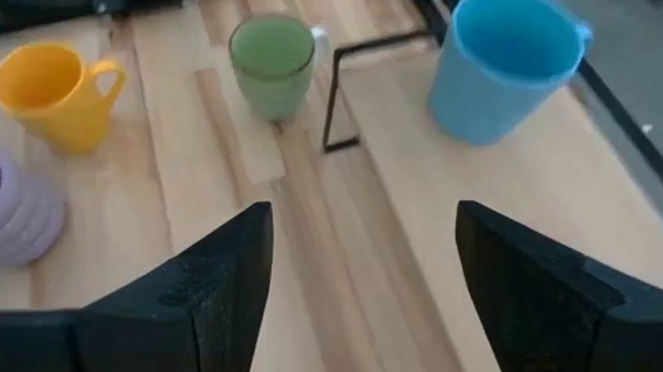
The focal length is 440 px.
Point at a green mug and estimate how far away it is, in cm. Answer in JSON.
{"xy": [274, 45], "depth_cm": 48.8}
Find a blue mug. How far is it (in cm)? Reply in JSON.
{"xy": [517, 41], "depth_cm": 34.0}
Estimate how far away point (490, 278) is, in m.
0.088
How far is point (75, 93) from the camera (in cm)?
43.0
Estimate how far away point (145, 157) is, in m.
0.503
